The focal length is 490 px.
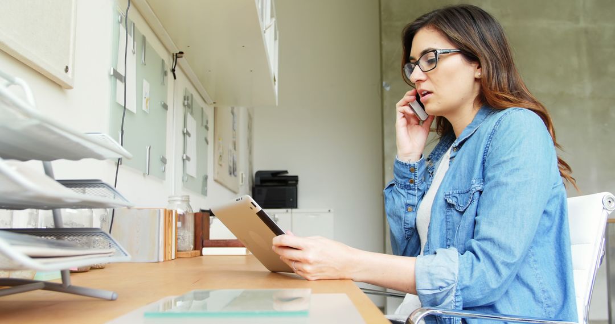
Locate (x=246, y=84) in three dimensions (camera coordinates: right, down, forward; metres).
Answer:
(-0.32, -0.41, 2.58)

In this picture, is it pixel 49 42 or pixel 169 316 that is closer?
pixel 169 316

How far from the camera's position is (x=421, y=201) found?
140cm

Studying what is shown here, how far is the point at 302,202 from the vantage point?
548 cm

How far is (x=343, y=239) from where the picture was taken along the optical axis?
5.39 metres

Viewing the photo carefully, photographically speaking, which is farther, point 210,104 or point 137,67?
point 210,104

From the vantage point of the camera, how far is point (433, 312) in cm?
86

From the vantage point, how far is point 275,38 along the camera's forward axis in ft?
9.45

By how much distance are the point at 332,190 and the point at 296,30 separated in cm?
191

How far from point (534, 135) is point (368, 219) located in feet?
14.5

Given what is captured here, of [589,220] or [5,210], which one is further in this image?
[589,220]

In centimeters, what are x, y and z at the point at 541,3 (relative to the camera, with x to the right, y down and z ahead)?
(218, -148, 454)

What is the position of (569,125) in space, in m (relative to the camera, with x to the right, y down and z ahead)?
(2.35, -0.32, 4.38)

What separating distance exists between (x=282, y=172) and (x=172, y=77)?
10.4ft

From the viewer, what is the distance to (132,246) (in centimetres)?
142

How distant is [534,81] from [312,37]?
8.11 ft

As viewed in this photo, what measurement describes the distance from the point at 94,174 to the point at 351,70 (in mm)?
4586

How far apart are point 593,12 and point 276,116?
3.32 meters

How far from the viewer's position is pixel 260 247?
3.68 feet

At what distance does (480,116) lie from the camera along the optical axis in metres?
1.27

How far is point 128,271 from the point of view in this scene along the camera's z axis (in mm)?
1112

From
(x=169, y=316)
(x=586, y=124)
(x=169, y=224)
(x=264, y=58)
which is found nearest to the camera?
(x=169, y=316)

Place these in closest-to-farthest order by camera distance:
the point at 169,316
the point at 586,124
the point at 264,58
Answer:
the point at 169,316 < the point at 264,58 < the point at 586,124
